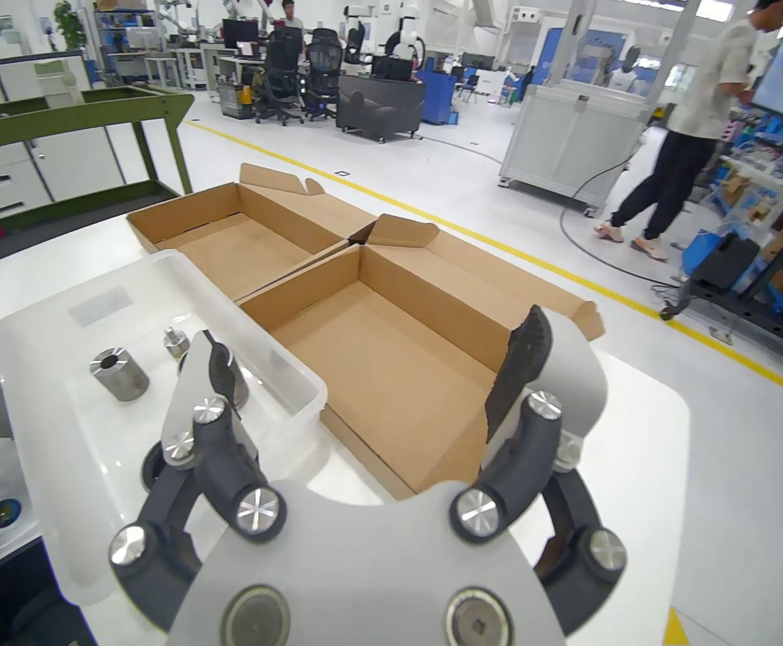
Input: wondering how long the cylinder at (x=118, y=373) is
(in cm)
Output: 6.1cm
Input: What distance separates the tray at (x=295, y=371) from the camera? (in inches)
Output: 10.4in
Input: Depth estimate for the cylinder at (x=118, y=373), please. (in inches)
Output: 11.4in
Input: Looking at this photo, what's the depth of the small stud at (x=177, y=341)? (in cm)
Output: 32.6cm
